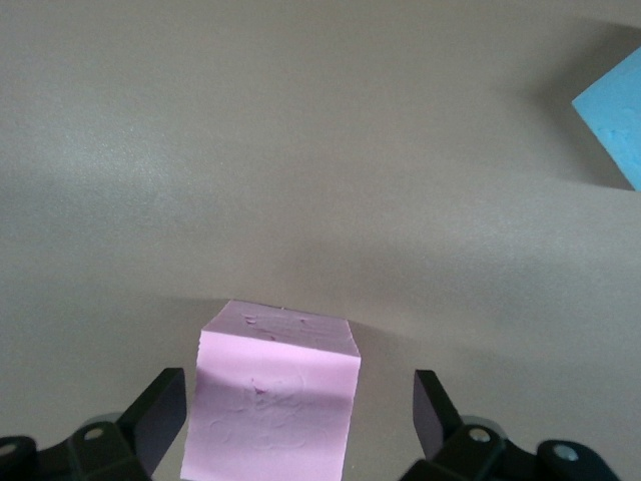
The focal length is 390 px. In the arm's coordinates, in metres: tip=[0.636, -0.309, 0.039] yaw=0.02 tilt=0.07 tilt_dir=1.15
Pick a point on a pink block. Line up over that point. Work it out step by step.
Pink block: at (276, 370)
Spot straight below the gripper: (299, 391)
Error right in the image ≈ -0.008 m
Error up in the image ≈ 0.015 m
Image right, in the arm's axes = (cos(yaw), sin(yaw)) = (cos(0.02), sin(0.02)) = (1.000, 0.020)
Image up, in the arm's axes = (-sin(yaw), cos(yaw)) = (-0.020, 1.000)
Move = error right * image right + error up * image up = -0.008 * (1.000, 0.020) + 0.015 * (-0.020, 1.000) = (-0.008, 0.015) m
Goal = tip + move = (0.636, -0.309) + (-0.008, 0.015) = (0.628, -0.294) m
Distance to move = sqrt((-0.008)^2 + 0.015^2) = 0.017 m
Already lined up (within 0.02 m)? 0.017 < 0.02, so yes
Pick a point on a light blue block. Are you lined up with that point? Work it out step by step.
Light blue block: at (608, 105)
Spot straight below the gripper: (299, 391)
Error right in the image ≈ 0.152 m
Error up in the image ≈ 0.125 m
Image right, in the arm's axes = (cos(yaw), sin(yaw)) = (cos(0.02), sin(0.02)) = (1.000, 0.020)
Image up, in the arm's axes = (-sin(yaw), cos(yaw)) = (-0.020, 1.000)
Move = error right * image right + error up * image up = 0.152 * (1.000, 0.020) + 0.125 * (-0.020, 1.000) = (0.149, 0.128) m
Goal = tip + move = (0.636, -0.309) + (0.149, 0.128) = (0.785, -0.181) m
Distance to move = sqrt(0.149^2 + 0.128^2) = 0.196 m
Lined up (within 0.02 m)? 0.196 >= 0.02, so no
